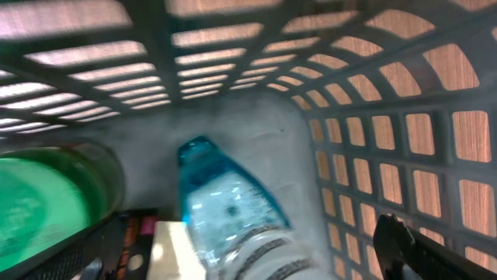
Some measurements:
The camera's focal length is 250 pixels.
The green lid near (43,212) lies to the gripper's left.
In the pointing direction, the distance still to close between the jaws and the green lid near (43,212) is 0.02 m.
